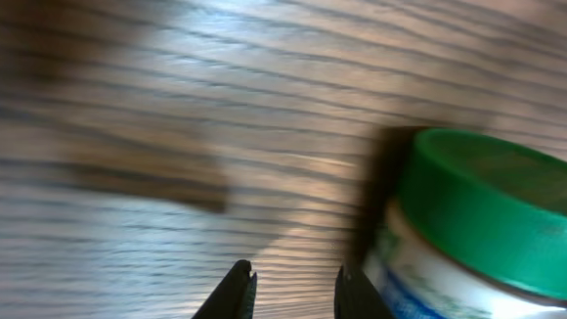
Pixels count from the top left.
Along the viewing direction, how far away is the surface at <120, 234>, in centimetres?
9.5 cm
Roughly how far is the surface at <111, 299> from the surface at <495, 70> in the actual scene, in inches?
6.6 in
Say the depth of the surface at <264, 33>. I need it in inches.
3.4 in
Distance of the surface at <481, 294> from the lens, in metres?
0.093 m
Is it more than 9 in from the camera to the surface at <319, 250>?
no
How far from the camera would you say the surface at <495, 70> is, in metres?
0.129 m
